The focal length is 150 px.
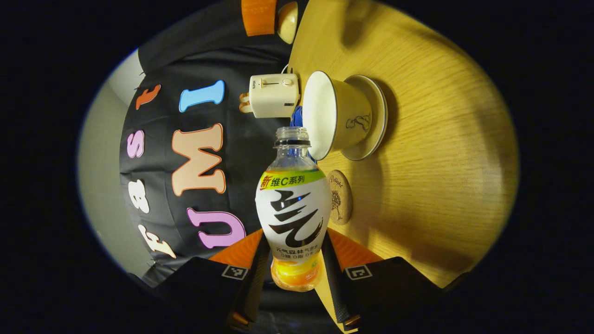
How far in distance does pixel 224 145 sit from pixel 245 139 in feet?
0.352

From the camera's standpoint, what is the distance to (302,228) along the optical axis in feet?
0.295

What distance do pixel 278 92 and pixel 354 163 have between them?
1.083 ft

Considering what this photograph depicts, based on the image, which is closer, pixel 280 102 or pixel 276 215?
pixel 276 215

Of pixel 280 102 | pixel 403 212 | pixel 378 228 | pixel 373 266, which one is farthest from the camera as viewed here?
pixel 280 102

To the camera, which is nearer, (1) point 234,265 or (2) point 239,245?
(1) point 234,265

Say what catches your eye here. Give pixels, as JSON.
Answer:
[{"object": "water bottle", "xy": [293, 203]}, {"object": "teacup", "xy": [335, 113]}, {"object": "coaster", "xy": [340, 197]}]

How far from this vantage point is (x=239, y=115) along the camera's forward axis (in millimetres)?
632

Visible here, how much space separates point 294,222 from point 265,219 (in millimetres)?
21

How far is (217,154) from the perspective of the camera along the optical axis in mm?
621

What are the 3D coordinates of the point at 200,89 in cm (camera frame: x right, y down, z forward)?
(-52.6, -49.3, 55.7)

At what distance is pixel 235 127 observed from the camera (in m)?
0.633

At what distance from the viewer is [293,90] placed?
1.186ft

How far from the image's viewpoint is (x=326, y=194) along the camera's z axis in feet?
0.323

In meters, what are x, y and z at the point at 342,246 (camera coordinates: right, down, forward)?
(0.034, 0.066, 0.095)

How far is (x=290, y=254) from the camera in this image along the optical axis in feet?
0.317

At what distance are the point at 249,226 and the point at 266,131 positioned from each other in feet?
1.803

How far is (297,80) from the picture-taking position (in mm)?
360
